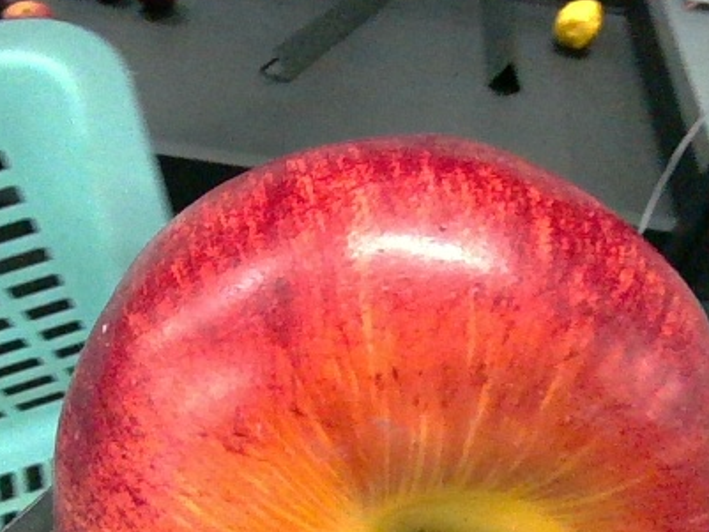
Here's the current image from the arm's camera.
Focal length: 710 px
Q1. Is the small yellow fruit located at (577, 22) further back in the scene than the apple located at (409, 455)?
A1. Yes

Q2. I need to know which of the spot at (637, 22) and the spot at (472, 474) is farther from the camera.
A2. spot at (637, 22)

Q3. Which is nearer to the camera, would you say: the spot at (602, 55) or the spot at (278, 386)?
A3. spot at (278, 386)

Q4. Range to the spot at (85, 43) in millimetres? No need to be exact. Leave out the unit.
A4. 212

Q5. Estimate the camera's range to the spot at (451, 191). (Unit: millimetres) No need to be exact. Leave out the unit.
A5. 67

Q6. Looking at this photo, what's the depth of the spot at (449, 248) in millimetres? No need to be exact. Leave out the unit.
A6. 63

